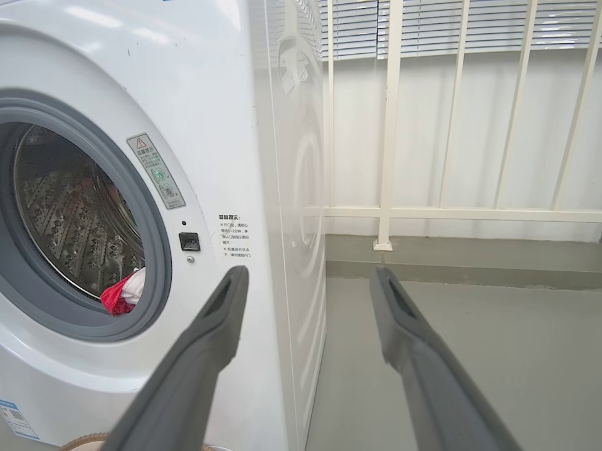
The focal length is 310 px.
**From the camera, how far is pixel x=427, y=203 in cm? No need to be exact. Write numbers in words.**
one hundred fifteen centimetres

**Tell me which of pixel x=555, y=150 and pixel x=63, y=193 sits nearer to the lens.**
pixel x=63, y=193

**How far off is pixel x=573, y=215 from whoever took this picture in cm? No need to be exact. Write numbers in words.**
one hundred two centimetres

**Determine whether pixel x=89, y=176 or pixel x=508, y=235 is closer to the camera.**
pixel x=89, y=176

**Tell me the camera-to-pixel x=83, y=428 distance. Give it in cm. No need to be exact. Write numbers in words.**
forty-eight centimetres

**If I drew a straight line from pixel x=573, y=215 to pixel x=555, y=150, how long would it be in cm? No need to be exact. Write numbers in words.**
twenty-three centimetres

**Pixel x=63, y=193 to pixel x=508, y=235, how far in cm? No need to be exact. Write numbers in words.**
one hundred forty-four centimetres

